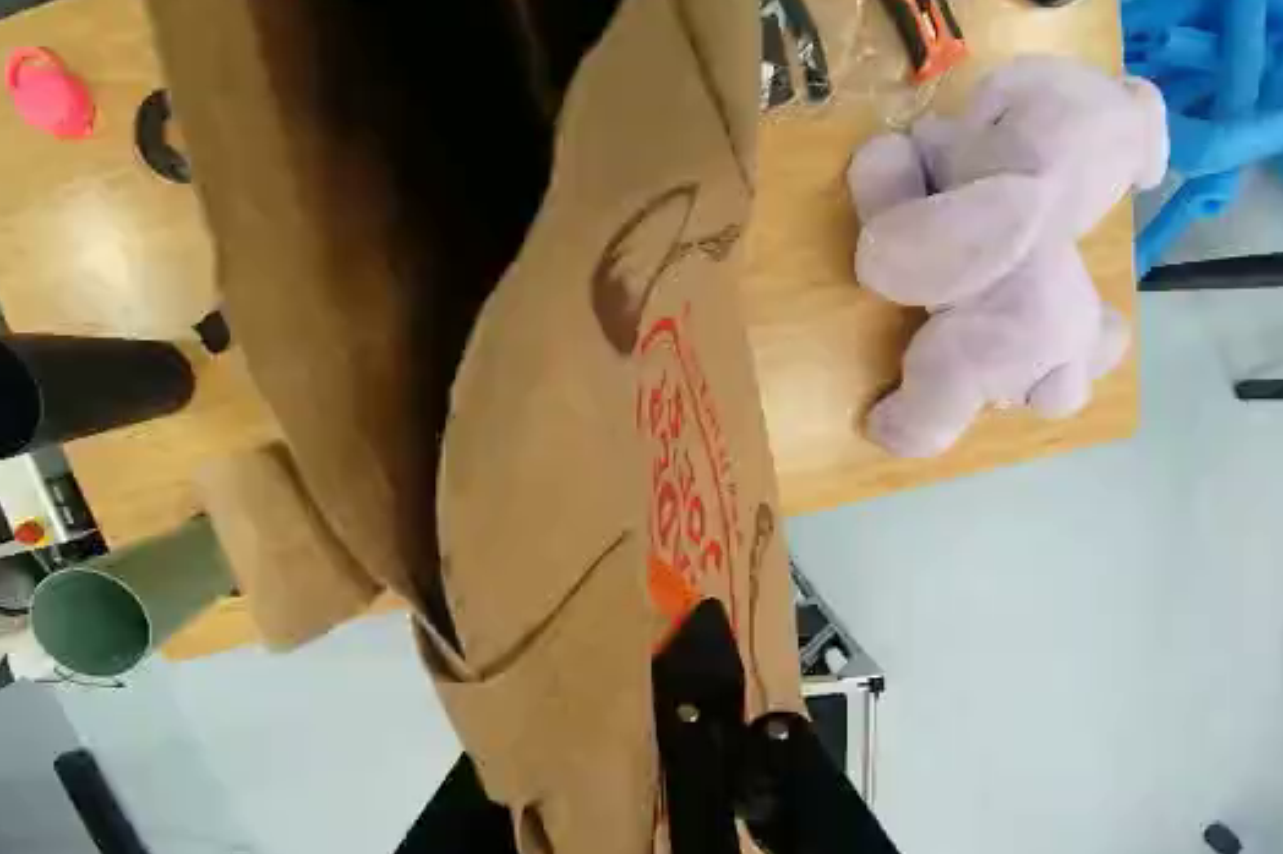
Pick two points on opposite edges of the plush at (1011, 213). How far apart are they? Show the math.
Actual span ≈ 24.6 cm
Edges: (1001, 66), (1024, 403)
Span in the image = √((1024 - 1001)² + (403 - 66)²) = 338 px
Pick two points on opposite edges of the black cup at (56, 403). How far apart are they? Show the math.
Actual span ≈ 7.7 cm
Edges: (56, 336), (56, 441)
Span in the image = 441 - 336 = 105 px
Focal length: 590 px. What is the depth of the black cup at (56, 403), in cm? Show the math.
Depth = focal length · actual span / span in the image = 590 · 7.7 / 105 = 43.3 cm
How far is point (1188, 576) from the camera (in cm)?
142.2
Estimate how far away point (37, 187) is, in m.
0.50
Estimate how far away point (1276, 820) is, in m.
1.63
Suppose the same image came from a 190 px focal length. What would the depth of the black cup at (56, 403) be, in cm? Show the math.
Depth = focal length · actual span / span in the image = 190 · 7.7 / 105 = 13.9 cm
